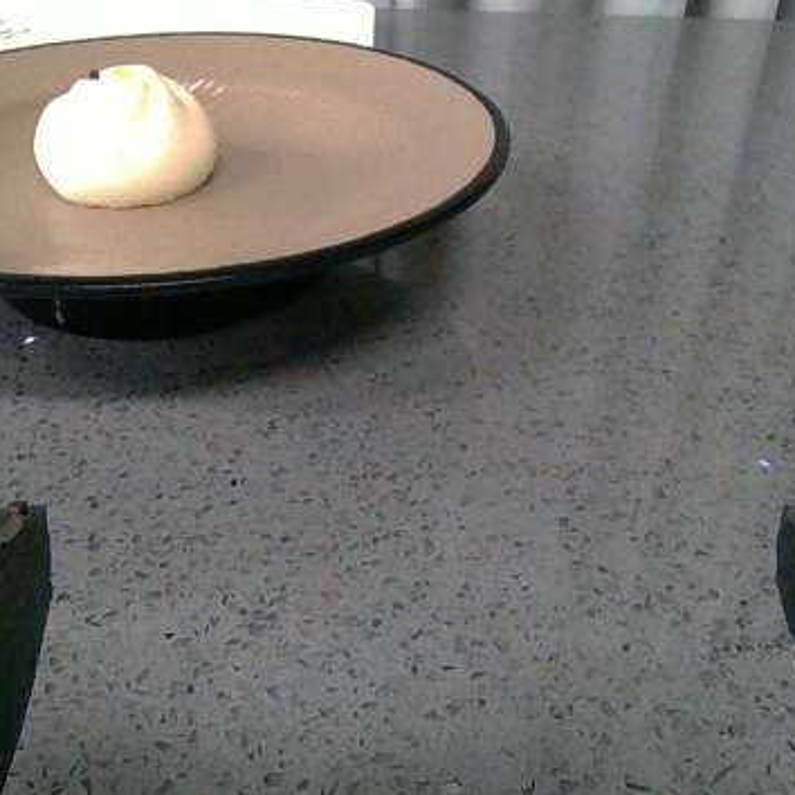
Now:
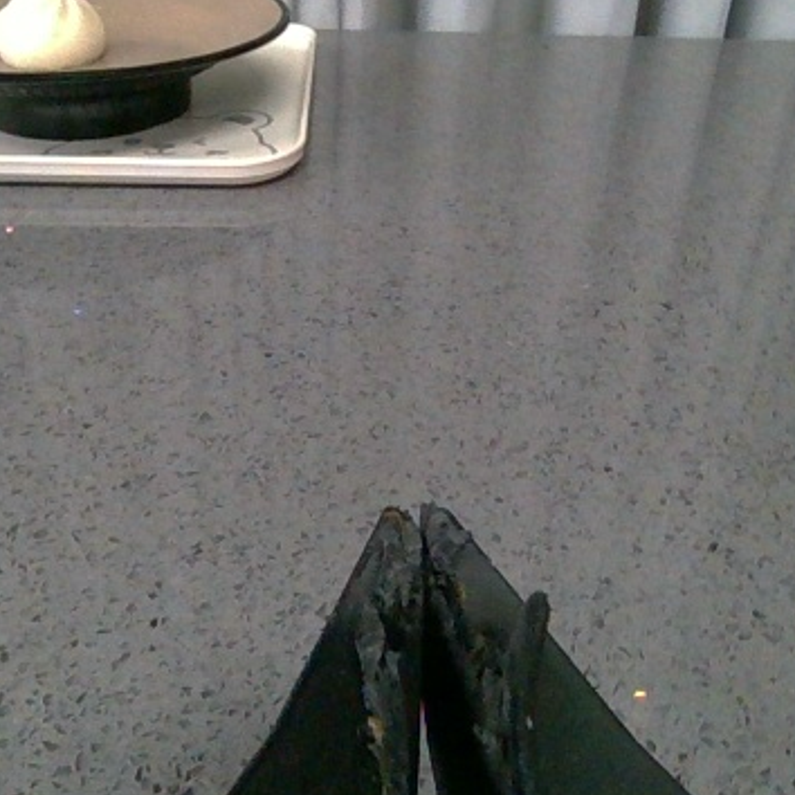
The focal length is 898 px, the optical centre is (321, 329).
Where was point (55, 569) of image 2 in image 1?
[140, 436]
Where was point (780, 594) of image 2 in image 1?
out of view
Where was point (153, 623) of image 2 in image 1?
[235, 480]
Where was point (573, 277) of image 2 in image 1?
[629, 216]
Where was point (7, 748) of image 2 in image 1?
[104, 574]
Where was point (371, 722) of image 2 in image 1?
on the gripper
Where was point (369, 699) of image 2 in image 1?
on the gripper
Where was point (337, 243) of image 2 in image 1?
hidden
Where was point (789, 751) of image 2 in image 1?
out of view
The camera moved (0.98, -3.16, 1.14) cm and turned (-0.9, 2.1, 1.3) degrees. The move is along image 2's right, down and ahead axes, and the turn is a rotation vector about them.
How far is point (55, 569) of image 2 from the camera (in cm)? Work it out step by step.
Same point in image 1: (140, 436)
Lens distortion: small
With the camera's turn undone = (140, 436) rotated by (0.9, -2.1, -1.3) degrees = (108, 427)
Shift in y = 427 − 569 = -142 px
Pixels from centre = 427 − 329 = 98 px
Depth = (focal length × move down − pixels from centre × move ahead) / shift = (898 × (-3.16) − 98 × 1.14) / (-142) = (-2837.68 − 111.72) / (-142) = -2949.4 / (-142) = 20.8 cm
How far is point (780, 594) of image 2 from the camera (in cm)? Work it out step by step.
Same point in image 1: out of view, so can't triangulate
Depth ≈ 20.3 cm
